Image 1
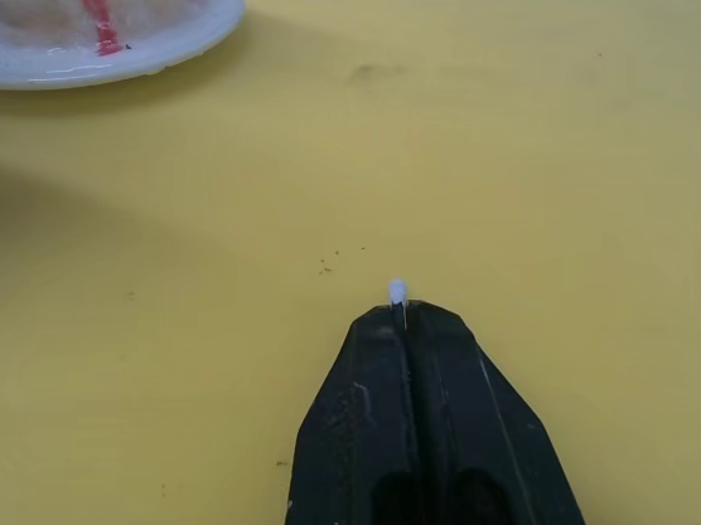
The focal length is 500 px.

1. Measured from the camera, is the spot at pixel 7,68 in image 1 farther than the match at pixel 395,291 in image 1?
yes
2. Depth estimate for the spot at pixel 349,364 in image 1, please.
roughly 7.5 cm
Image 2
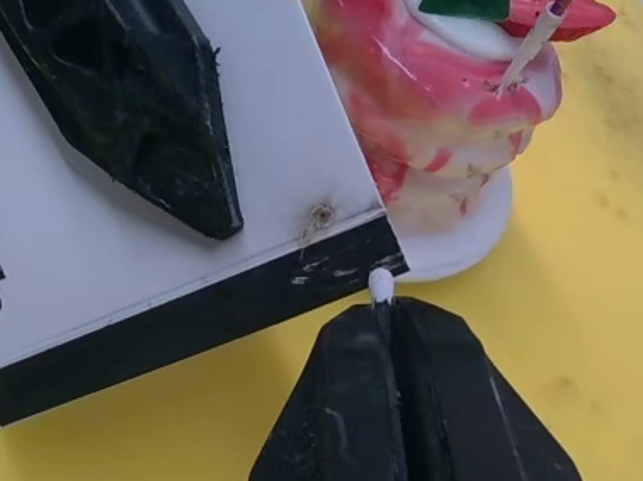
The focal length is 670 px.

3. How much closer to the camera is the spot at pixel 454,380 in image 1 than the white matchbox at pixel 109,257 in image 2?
4.5 cm
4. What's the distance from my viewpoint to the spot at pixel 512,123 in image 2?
roughly 18.7 cm
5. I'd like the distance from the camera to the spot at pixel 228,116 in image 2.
roughly 11.2 cm
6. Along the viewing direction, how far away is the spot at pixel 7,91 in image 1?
roughly 17.3 cm
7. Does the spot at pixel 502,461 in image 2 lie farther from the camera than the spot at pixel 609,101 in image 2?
no
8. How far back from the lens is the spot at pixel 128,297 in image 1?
roughly 10.7 cm
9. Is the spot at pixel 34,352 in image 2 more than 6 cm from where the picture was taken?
yes
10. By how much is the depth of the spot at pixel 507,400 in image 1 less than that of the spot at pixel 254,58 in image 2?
4.2 cm
